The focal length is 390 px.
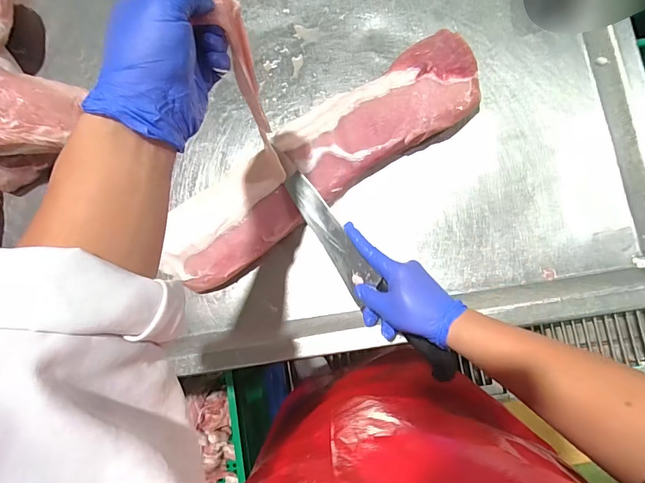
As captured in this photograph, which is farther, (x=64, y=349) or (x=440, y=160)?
(x=440, y=160)

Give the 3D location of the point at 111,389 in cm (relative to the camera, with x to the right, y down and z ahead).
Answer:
(-12.1, 8.5, 22.6)

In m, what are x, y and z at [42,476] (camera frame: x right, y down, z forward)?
(-0.137, 0.115, 0.193)

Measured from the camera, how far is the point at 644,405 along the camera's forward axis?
30.7cm

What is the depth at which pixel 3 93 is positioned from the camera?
513mm

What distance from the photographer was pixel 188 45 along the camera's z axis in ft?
0.847

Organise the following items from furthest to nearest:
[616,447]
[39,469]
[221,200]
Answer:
[221,200] → [616,447] → [39,469]

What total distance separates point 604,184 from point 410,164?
0.246 m

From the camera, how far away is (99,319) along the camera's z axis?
20.9 cm

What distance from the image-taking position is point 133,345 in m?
0.240

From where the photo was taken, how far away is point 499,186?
524mm

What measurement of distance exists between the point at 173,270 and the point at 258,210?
0.144 meters

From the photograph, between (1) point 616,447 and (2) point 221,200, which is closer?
(1) point 616,447

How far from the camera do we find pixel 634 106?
493 millimetres

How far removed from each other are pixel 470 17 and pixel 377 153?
249mm

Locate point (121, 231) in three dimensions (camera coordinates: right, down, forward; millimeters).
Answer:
(-122, -6, 239)

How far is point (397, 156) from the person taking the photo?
529 mm

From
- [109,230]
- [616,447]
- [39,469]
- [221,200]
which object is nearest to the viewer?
[39,469]

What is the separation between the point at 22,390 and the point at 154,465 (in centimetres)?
7.6

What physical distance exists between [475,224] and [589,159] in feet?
0.541

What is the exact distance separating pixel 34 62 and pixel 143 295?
26.01 inches

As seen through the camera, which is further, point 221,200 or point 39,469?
point 221,200

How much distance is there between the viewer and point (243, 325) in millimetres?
543
